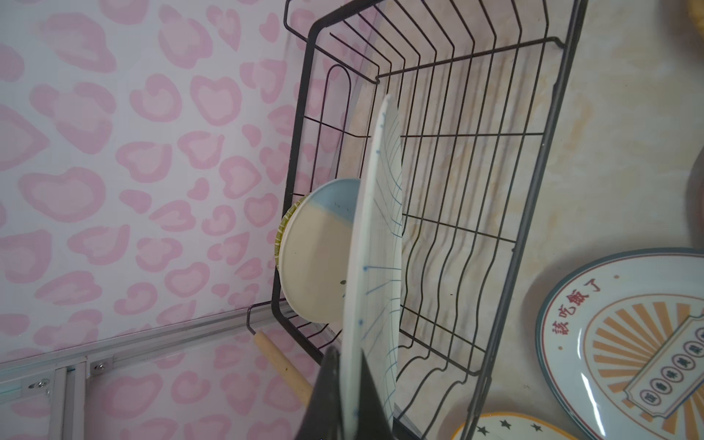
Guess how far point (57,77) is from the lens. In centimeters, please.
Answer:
~27 cm
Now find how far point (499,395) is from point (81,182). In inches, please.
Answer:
~23 in
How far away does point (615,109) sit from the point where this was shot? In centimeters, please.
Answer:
~25 cm
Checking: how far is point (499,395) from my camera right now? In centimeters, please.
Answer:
~31 cm
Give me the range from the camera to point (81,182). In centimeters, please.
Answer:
~32 cm
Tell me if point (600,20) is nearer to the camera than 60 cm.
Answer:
yes
